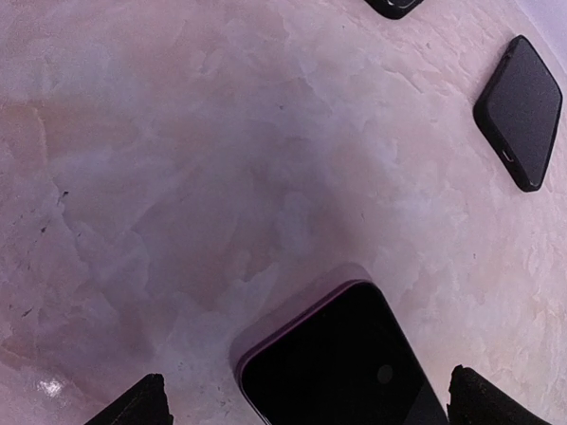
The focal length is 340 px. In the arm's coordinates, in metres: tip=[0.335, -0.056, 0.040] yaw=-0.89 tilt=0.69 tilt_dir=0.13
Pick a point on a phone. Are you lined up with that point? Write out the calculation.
Phone: at (338, 384)
Where the gripper would land if it went straight down: (280, 371)
Gap right in the image ~ 0.024 m
Gap up in the image ~ -0.010 m
Image right, in the arm's axes = (cos(yaw), sin(yaw)) = (cos(-0.89), sin(-0.89)) = (0.629, -0.777)
Image up, in the arm's axes = (-sin(yaw), cos(yaw)) = (0.777, 0.629)
Move = gap right * image right + gap up * image up = 0.024 * (0.629, -0.777) + (-0.010) * (0.777, 0.629) = (0.007, -0.025) m
Target = tip + move = (0.335, -0.056) + (0.007, -0.025) = (0.342, -0.081) m
Distance to move = sqrt(0.007**2 + (-0.025)**2) = 0.026 m
Lined up (within 0.02 m)? 0.026 >= 0.02, so no
